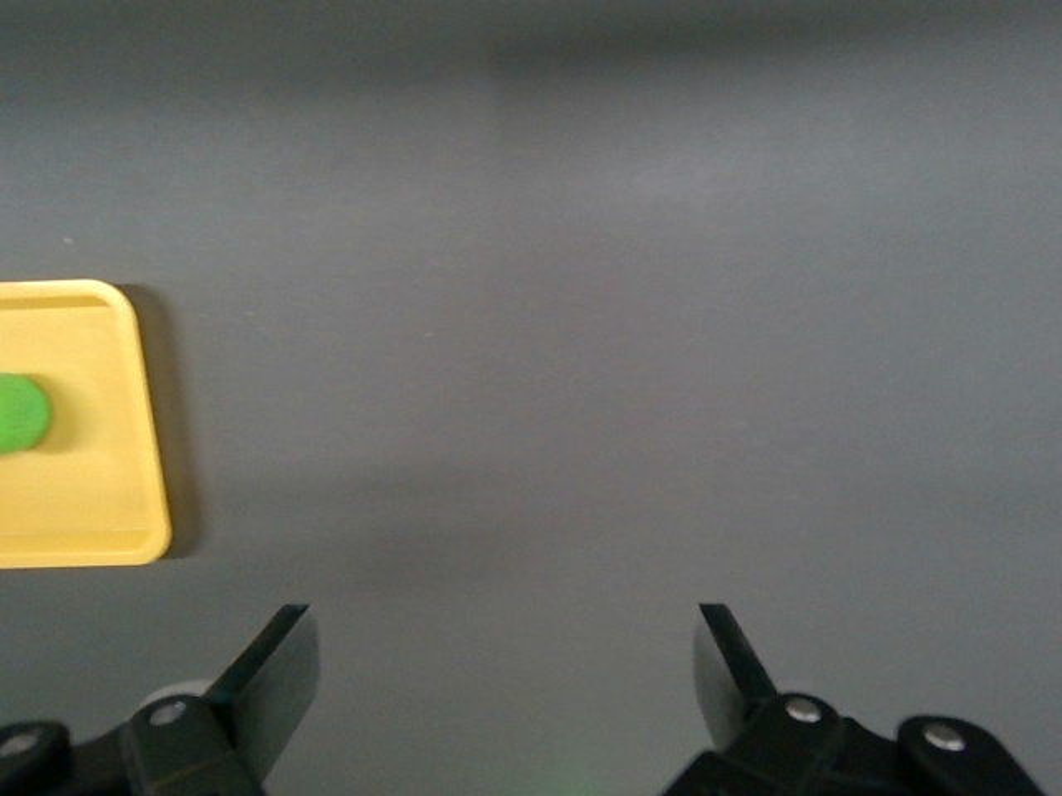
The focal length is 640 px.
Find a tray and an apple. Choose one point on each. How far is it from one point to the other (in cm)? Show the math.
Tray: pixel (100, 529), depth ≈ 61.2 cm
Apple: pixel (22, 415), depth ≈ 56.3 cm
Difference across the image ≈ 11.7 cm
Depth difference = 61.2 - 56.3 = 4.9 cm
Total distance = sqrt(difference across the image^2 + depth difference^2) = sqrt(11.7^2 + 4.9^2) = 12.7 cm
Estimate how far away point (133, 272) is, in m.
0.565
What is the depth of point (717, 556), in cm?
60.0
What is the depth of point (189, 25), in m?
0.525
